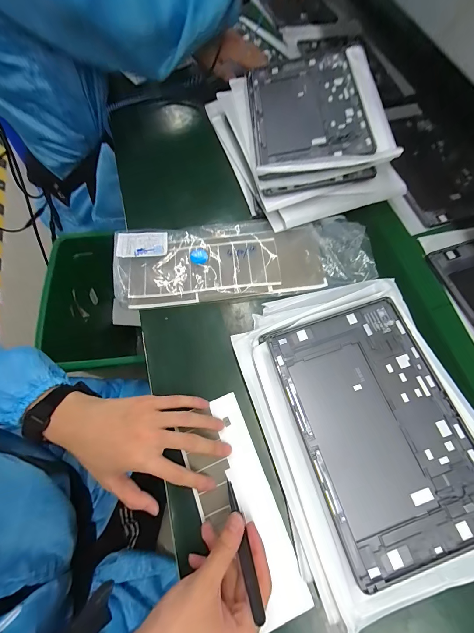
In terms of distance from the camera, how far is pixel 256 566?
26.2 centimetres

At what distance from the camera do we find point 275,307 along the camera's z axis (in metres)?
0.386

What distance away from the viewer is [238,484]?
1.071ft

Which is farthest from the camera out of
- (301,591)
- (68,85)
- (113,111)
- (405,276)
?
(113,111)

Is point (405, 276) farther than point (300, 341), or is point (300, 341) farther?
point (405, 276)

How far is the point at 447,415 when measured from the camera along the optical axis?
0.990 feet

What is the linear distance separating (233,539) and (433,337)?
34.6 centimetres

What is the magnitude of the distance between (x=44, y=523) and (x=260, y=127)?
1.912ft

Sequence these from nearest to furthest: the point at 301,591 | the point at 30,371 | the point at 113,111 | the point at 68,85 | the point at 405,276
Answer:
the point at 301,591, the point at 30,371, the point at 405,276, the point at 68,85, the point at 113,111

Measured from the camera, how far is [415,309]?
0.394 meters

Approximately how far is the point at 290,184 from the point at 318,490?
38.9 centimetres

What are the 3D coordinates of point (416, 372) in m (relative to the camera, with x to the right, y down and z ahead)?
(0.209, 0.065, 0.322)

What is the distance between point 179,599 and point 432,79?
0.866m

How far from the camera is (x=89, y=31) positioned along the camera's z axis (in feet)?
1.443

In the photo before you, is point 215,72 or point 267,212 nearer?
point 267,212

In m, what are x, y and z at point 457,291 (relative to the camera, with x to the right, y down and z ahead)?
(0.328, -0.038, 0.406)

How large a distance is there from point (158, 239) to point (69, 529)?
363mm

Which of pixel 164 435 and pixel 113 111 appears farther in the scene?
pixel 113 111

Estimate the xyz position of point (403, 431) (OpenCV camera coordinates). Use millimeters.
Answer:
(181, 125, 302)

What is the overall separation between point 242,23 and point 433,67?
1.393ft

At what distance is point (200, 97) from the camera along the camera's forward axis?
56.2 centimetres

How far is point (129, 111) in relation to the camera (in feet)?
1.903

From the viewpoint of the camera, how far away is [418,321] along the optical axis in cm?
38.7
